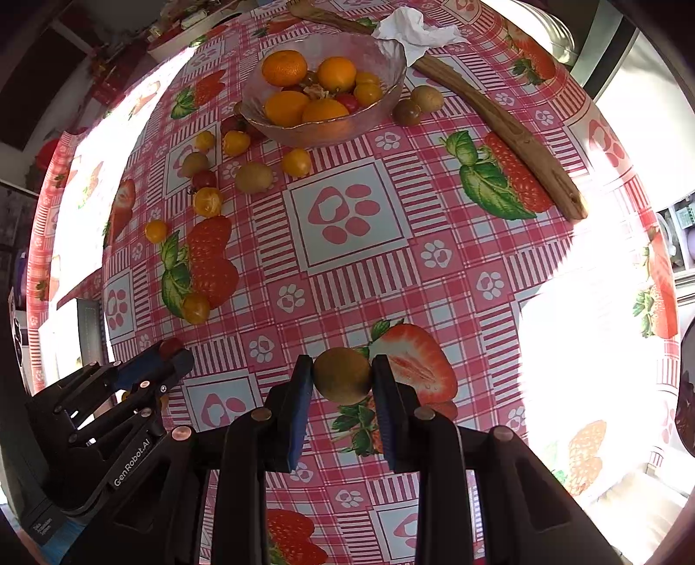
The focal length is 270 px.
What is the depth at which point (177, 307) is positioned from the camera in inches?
7.54

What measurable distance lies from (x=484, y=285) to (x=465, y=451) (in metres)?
0.117

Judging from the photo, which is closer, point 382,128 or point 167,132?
point 382,128

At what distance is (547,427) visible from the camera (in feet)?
0.428

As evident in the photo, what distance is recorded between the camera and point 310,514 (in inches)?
6.08

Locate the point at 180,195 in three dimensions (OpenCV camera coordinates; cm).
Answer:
(-15.1, -9.5, 20.6)

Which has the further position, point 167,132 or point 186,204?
point 167,132

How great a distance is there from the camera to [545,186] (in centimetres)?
14.3

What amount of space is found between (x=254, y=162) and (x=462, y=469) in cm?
20.4

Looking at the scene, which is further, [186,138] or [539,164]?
[186,138]

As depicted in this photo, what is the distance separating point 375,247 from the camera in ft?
0.547

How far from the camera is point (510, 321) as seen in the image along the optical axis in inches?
5.76

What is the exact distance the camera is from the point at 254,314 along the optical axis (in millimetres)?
177

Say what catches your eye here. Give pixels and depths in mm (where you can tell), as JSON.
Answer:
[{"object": "glass bowl", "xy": [382, 47]}, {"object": "crumpled white tissue", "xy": [413, 31]}, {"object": "brown-green kiwi", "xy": [342, 374], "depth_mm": 105}, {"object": "long wooden stick", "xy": [499, 126], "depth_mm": 151}]

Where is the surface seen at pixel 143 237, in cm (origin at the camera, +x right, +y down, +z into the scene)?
(-19.7, -5.9, 21.0)

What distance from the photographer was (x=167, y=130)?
8.97 inches

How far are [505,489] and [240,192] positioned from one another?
0.230 m

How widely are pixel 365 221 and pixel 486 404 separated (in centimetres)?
14.4
